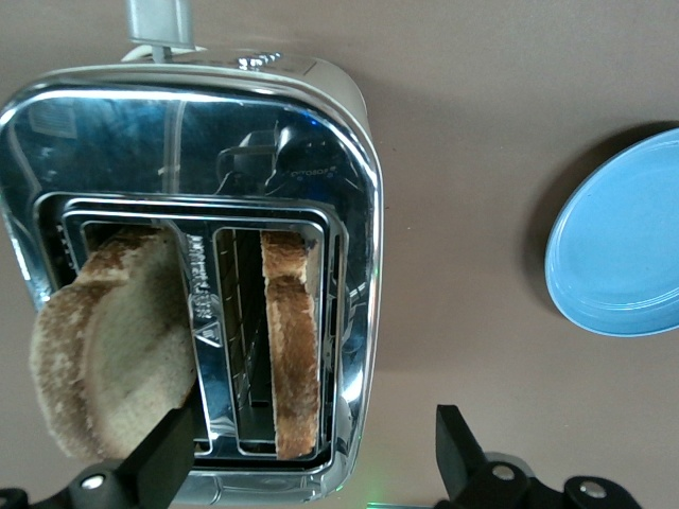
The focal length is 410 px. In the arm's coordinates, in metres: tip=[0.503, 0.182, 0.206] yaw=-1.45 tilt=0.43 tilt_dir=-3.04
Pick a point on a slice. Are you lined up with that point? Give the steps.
Slice: at (291, 276)
Where the gripper would land: (317, 403)
Error right in the picture ~ -0.009 m
Error up in the picture ~ 0.050 m
Picture right, in the arm's axes = (cos(yaw), sin(yaw)) = (cos(-1.45), sin(-1.45)) = (0.121, -0.993)
Picture up, in the arm's axes = (-sin(yaw), cos(yaw)) = (0.993, 0.121)
Move = error right * picture right + error up * picture up = -0.009 * (0.121, -0.993) + 0.050 * (0.993, 0.121) = (0.049, 0.015) m
Goal = tip + move = (0.503, 0.182) + (0.049, 0.015) = (0.552, 0.197) m
Length of the move = sqrt(0.049**2 + 0.015**2) = 0.051 m
Lined up (within 0.02 m)? 0.051 >= 0.02, so no
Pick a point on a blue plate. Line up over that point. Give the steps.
Blue plate: at (611, 267)
Where the gripper would land: (317, 403)
Error right in the picture ~ 0.254 m
Error up in the picture ~ -0.061 m, ignoring height (the point only appears above the landing spot because of the viewpoint)
Picture right, in the arm's axes = (cos(yaw), sin(yaw)) = (cos(-1.45), sin(-1.45)) = (0.121, -0.993)
Picture up, in the arm's axes = (-sin(yaw), cos(yaw)) = (0.993, 0.121)
Move = error right * picture right + error up * picture up = 0.254 * (0.121, -0.993) + (-0.061) * (0.993, 0.121) = (-0.030, -0.260) m
Goal = tip + move = (0.503, 0.182) + (-0.030, -0.260) = (0.473, -0.078) m
Length of the move = sqrt((-0.030)**2 + (-0.260)**2) = 0.262 m
Lined up before moving (within 0.02 m)? 0.262 >= 0.02, so no
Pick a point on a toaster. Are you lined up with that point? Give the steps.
Toaster: at (220, 147)
Where the gripper would land: (317, 403)
Error right in the picture ~ -0.031 m
Error up in the picture ~ 0.098 m
Picture right, in the arm's axes = (cos(yaw), sin(yaw)) = (cos(-1.45), sin(-1.45)) = (0.121, -0.993)
Picture up, in the arm's axes = (-sin(yaw), cos(yaw)) = (0.993, 0.121)
Move = error right * picture right + error up * picture up = -0.031 * (0.121, -0.993) + 0.098 * (0.993, 0.121) = (0.094, 0.043) m
Goal = tip + move = (0.503, 0.182) + (0.094, 0.043) = (0.597, 0.225) m
Length of the move = sqrt(0.094**2 + 0.043**2) = 0.103 m
Lined up (within 0.02 m)? 0.103 >= 0.02, so no
